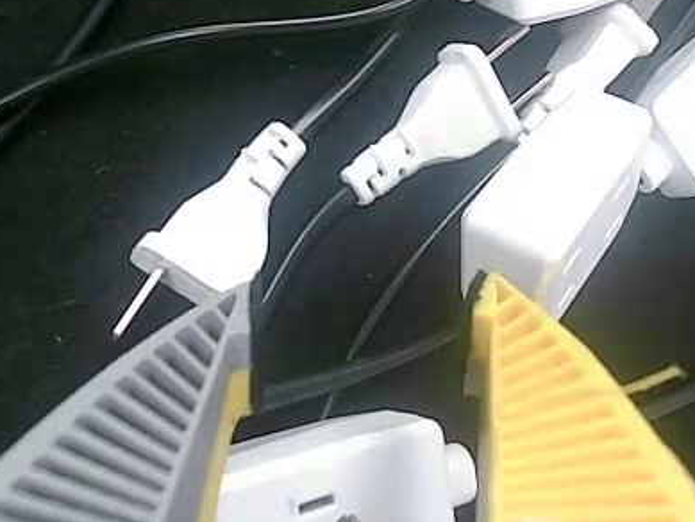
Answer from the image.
[request] Which is nearer in depth, the socket at pixel x=329, y=517 or the point at x=628, y=336?
A: the point at x=628, y=336 B: the socket at pixel x=329, y=517
[reply] B
[request] What's the distance to the point at x=283, y=372 from the camera position?
A: 73.3 centimetres B: 27.3 centimetres C: 16.6 centimetres D: 44.7 centimetres
[reply] C
[request] Calculate the distance from the socket at pixel x=329, y=517 to the point at x=9, y=408.
A: 6.1 centimetres B: 3.0 centimetres C: 1.4 centimetres D: 0.7 centimetres
[reply] A
[request] In this image, is the point at x=18, y=463 over 13 centimetres away from the camera?
A: Yes B: No
[reply] B
